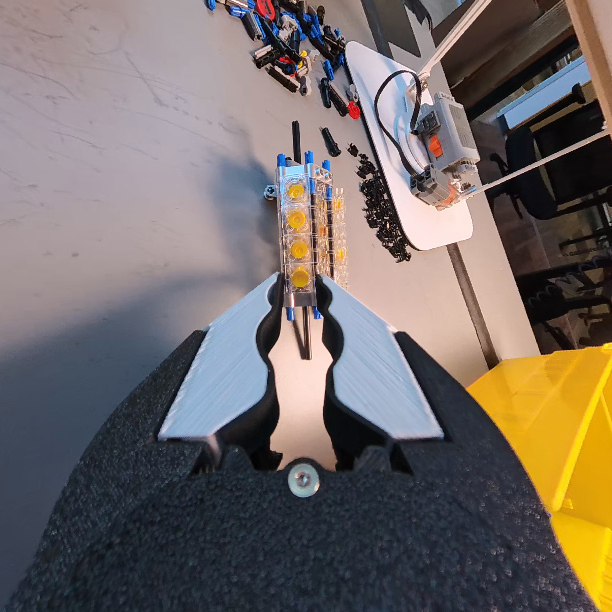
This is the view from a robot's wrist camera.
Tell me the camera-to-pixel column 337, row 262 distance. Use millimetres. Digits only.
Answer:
167
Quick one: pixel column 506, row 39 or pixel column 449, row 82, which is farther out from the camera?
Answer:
pixel column 449, row 82
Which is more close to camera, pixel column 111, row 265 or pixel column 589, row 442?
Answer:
pixel column 111, row 265
